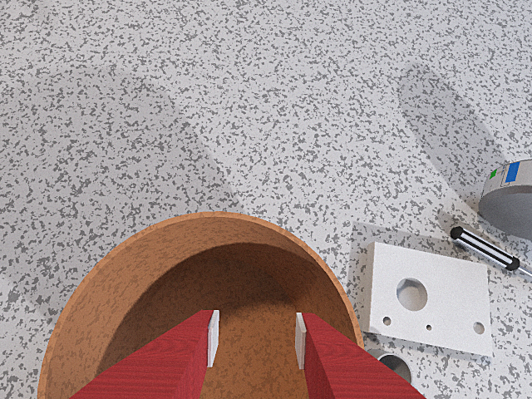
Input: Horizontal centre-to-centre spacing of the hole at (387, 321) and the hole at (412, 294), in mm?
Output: approx. 32 mm
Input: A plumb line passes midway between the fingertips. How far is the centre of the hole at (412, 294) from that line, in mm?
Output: approx. 139 mm
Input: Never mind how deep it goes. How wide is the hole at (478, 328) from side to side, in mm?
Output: approx. 10 mm
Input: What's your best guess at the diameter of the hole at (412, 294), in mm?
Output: approx. 27 mm
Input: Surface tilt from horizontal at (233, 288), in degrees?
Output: approx. 0 degrees
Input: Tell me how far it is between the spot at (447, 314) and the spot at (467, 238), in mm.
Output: approx. 73 mm
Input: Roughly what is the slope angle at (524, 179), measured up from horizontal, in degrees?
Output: approx. 58 degrees
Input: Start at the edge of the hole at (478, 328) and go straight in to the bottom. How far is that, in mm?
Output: approx. 4 mm
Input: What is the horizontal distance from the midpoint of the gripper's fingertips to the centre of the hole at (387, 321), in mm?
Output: approx. 113 mm
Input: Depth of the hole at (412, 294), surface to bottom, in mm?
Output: approx. 12 mm
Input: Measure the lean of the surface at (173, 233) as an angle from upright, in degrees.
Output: approx. 4 degrees
